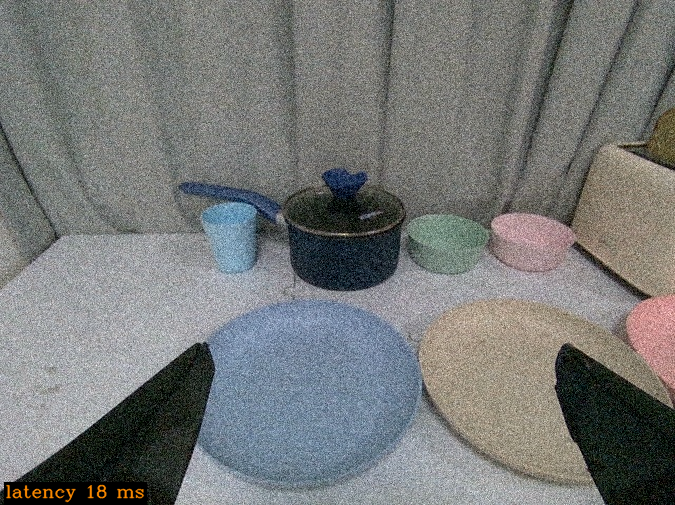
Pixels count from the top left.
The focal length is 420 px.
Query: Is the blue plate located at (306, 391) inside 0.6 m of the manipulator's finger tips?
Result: Yes
